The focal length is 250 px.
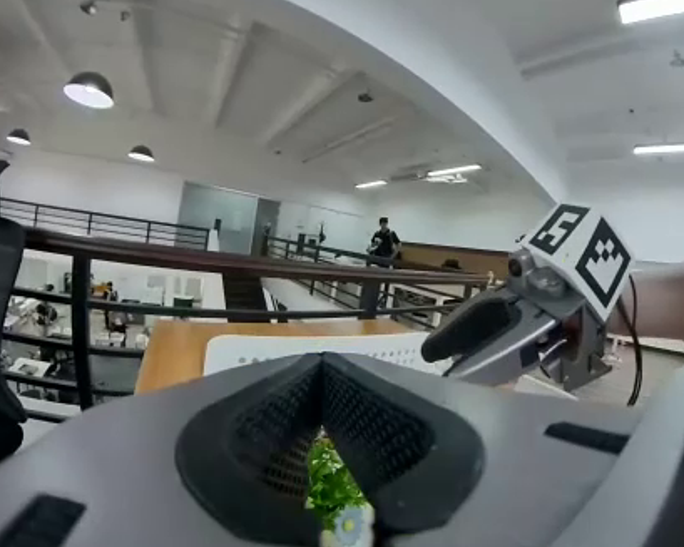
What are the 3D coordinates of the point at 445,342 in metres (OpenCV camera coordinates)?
(0.115, 0.078, 0.276)

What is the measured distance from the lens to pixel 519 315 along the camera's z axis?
0.206 m

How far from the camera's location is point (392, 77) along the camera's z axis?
95.6 centimetres

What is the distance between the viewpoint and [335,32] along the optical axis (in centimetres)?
70.6

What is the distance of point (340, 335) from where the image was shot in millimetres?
922

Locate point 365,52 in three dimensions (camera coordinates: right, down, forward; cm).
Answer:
(11.7, -90.4, 80.7)

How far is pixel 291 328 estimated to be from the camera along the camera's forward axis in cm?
90.6

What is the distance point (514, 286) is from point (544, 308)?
49mm

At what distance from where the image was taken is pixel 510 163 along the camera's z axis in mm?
1690

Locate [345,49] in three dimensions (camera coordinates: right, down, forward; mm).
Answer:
(32, -912, 793)

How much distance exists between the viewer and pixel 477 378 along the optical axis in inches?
7.40

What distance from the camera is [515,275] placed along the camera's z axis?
23.1cm

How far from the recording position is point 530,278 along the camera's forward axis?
8.38 inches
